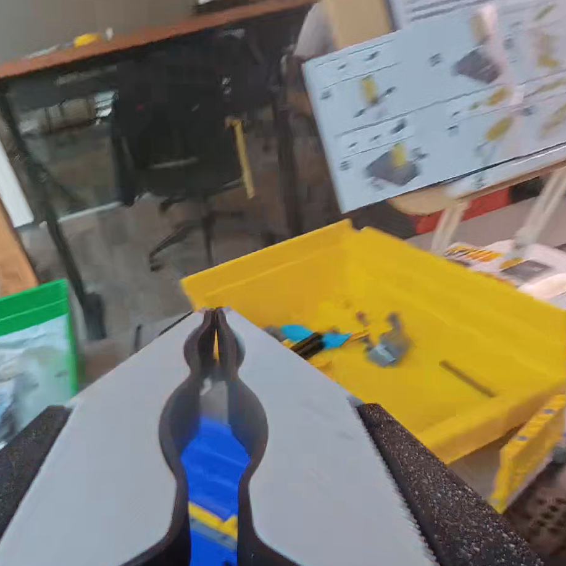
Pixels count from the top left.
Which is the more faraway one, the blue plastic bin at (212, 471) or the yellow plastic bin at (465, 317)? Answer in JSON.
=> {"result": "yellow plastic bin"}
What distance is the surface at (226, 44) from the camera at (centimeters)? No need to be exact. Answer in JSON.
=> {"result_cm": 191}
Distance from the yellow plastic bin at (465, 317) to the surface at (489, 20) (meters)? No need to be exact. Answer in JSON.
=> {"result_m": 0.25}
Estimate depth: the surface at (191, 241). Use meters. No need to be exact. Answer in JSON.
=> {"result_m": 2.76}
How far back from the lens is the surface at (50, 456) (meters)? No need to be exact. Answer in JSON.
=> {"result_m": 0.08}
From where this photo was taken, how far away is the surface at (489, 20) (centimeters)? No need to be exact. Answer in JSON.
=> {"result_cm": 49}
